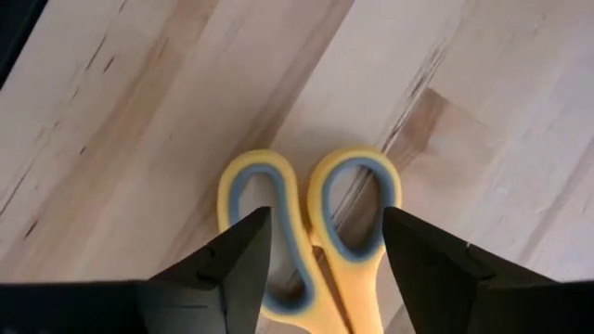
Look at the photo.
1. Fingertips to the yellow-handled scissors at (310, 312): how far?
Options: 0.7 inches | 2.8 inches | 1.1 inches | 1.8 inches
1.8 inches
